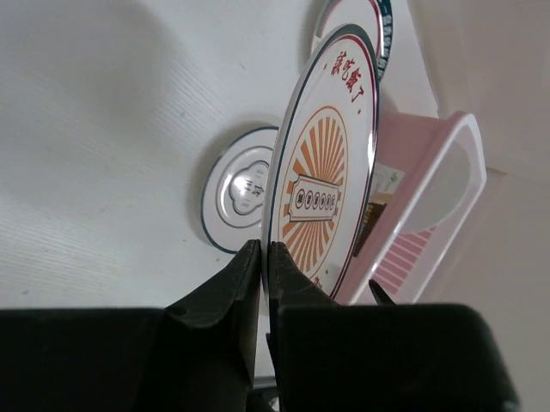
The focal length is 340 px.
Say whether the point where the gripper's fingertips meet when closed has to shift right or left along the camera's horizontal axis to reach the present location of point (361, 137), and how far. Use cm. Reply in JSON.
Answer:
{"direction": "right", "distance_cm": 6.2}

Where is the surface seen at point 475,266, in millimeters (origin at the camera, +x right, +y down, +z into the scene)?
(501, 141, 843)

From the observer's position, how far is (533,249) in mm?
789

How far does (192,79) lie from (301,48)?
0.504 ft

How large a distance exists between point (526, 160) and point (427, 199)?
0.441 meters

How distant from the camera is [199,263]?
44.9cm

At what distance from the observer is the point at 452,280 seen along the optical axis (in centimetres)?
86.1

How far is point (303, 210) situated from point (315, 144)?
38 mm

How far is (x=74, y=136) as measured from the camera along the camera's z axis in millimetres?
285

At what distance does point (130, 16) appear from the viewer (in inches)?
10.91

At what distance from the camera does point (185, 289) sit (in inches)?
17.74

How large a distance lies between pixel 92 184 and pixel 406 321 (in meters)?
0.337

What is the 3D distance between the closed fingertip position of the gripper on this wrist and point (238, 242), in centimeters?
33.6

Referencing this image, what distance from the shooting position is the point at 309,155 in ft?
0.584

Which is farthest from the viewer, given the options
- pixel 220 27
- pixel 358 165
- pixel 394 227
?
pixel 394 227

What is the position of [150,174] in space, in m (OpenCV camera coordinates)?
(-0.131, -0.037, 0.348)

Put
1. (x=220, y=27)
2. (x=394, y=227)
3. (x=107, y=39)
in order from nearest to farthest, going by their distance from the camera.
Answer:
1. (x=107, y=39)
2. (x=220, y=27)
3. (x=394, y=227)

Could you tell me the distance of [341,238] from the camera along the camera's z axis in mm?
254

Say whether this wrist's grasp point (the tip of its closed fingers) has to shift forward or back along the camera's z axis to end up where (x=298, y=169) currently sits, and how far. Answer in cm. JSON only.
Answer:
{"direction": "forward", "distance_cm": 2.2}

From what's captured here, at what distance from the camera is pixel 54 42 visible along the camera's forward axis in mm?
251

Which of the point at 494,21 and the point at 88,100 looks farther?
the point at 494,21

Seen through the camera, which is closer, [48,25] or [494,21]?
[48,25]

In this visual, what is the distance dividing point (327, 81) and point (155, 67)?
0.673 feet

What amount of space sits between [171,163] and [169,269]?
139mm

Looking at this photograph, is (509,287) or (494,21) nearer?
(494,21)

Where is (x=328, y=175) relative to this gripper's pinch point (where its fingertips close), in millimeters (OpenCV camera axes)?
(37, -38, 57)

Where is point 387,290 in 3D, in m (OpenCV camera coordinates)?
(0.239, 0.174, 0.732)
